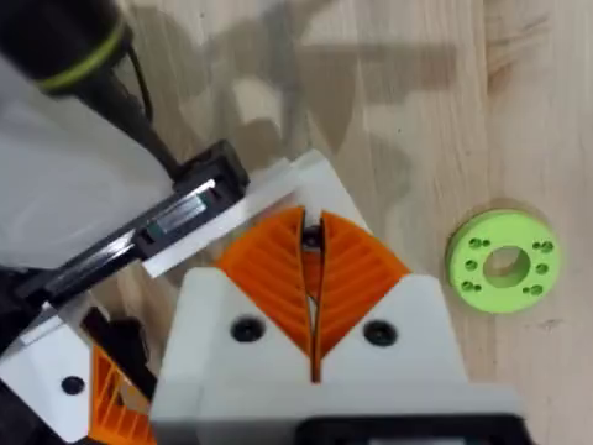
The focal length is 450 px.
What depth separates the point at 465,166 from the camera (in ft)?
1.156

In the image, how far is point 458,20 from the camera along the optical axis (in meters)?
0.319

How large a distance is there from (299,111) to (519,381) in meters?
0.316

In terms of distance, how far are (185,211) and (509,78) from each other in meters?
0.274

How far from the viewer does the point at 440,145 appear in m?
0.347

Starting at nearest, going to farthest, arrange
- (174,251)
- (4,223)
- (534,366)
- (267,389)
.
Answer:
(267,389)
(4,223)
(174,251)
(534,366)

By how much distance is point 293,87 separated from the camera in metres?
0.336

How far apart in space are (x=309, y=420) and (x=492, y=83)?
308mm

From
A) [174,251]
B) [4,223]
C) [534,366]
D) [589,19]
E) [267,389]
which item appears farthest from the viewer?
[534,366]

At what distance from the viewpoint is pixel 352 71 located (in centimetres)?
33.1

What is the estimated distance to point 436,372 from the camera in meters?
0.119

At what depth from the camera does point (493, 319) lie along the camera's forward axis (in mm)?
395

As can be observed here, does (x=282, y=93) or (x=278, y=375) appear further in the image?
(x=282, y=93)

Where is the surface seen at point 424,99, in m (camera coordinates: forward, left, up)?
(0.337, -0.096, 0.092)

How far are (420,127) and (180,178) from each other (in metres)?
0.224

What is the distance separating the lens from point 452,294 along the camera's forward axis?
388mm

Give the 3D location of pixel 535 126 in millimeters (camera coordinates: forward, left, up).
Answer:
(341, -182, 73)

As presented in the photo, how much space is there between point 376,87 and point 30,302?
0.261 m

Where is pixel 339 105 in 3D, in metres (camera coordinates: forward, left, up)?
(0.340, -0.032, 0.088)

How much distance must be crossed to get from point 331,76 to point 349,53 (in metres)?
0.020

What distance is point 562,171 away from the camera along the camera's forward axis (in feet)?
1.153

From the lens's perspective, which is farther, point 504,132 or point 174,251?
point 504,132

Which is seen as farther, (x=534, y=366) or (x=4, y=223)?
(x=534, y=366)
